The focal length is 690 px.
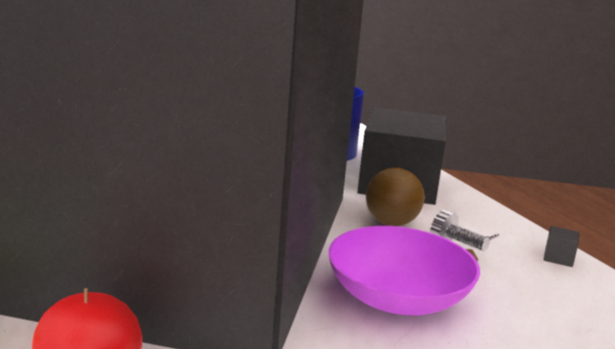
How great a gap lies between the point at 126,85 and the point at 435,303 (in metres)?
0.306

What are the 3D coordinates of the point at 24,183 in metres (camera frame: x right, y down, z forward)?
(-0.215, 0.007, 0.520)

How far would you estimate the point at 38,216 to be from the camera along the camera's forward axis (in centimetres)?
52.7

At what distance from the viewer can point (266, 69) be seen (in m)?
0.452

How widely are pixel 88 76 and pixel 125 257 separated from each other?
13.9cm

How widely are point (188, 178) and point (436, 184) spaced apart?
43.8 cm

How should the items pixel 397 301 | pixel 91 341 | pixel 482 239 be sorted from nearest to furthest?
pixel 91 341 < pixel 397 301 < pixel 482 239

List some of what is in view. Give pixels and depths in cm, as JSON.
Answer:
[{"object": "box", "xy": [404, 147], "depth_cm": 84.5}, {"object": "ball", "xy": [395, 197], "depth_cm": 75.5}, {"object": "block", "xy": [561, 246], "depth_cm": 72.8}, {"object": "bowl", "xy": [403, 269], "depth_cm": 68.4}]

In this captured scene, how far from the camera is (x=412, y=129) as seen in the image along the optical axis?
2.844 feet

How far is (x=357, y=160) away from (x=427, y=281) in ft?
1.165

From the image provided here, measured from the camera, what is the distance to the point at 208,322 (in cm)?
52.9

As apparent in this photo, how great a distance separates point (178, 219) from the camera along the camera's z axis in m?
0.503

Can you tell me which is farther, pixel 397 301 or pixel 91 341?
pixel 397 301

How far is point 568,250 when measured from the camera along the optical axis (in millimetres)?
727

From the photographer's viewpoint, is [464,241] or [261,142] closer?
[261,142]

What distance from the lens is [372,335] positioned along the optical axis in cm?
58.4

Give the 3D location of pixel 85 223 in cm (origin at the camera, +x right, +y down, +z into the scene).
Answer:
(-16.8, 3.7, 52.1)

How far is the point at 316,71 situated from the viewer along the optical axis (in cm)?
52.6
